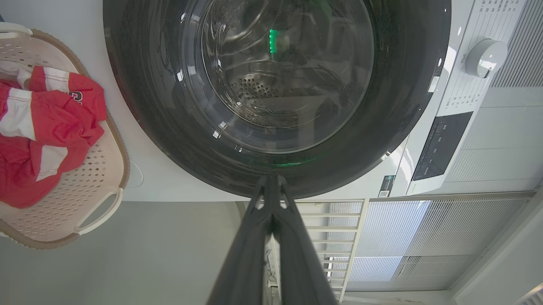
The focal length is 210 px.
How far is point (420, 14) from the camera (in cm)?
25.4
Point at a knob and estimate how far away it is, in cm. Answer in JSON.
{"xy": [486, 57], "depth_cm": 31.1}
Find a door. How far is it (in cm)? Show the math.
Position in the image: (140, 106)
Edge pixels: (124, 99), (424, 99)
Span in the image = 424 - 124 = 300 px
True span ≈ 48.1 cm
Depth = focal length * true span / span in the image = 210 * 48.1 / 300 = 33.7 cm
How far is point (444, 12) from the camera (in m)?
0.245
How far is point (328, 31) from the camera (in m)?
0.322
